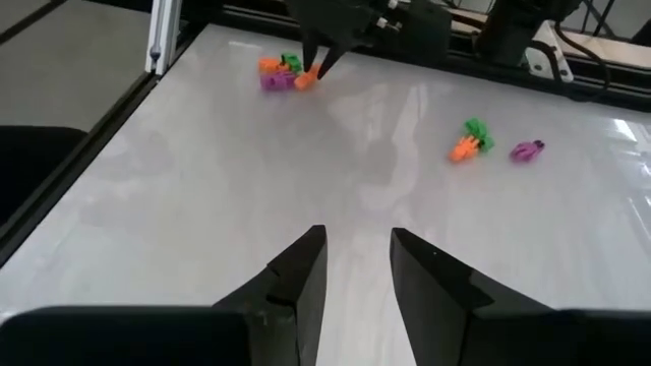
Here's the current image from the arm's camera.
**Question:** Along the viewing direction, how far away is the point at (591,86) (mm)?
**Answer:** 388 millimetres

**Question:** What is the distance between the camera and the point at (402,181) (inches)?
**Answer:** 11.4 inches

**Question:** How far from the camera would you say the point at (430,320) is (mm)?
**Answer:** 72 millimetres

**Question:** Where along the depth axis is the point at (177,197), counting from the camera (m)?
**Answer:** 0.253 metres

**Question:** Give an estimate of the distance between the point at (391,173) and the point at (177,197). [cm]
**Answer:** 17.7 centimetres

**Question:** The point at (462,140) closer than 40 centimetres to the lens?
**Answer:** yes

